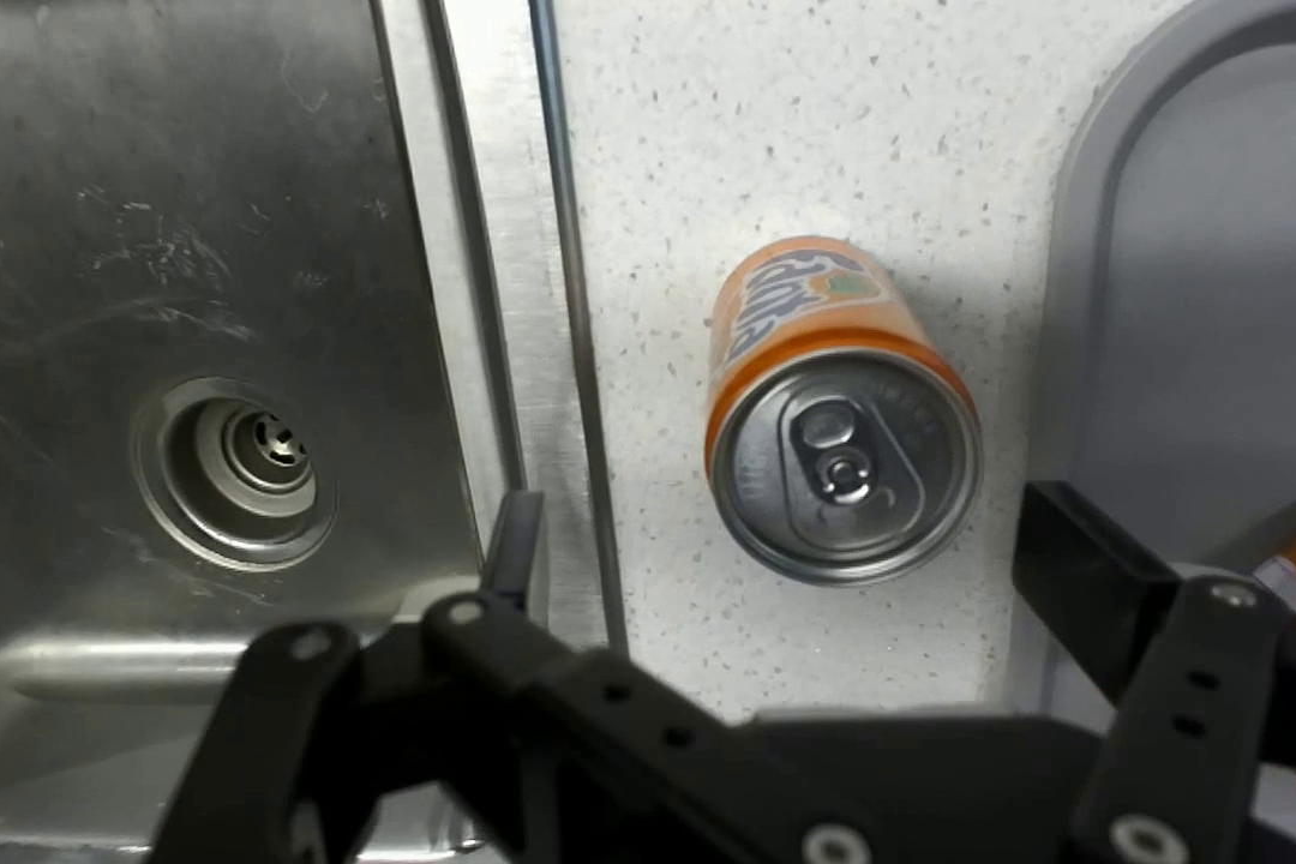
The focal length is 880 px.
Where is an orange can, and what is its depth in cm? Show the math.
Pixel: (841, 418)
Endpoints: (708, 410), (975, 410)
Size in pixels = 975 - 708 = 267 px
True size ~ 5.1 cm
Distance = focal length * true size / size in pixels = 880 * 5.1 / 267 = 16.8 cm
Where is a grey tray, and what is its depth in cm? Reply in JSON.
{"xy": [1204, 409], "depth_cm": 26.4}
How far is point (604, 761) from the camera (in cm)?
8.4
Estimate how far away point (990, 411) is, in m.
0.28
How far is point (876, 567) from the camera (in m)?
0.18
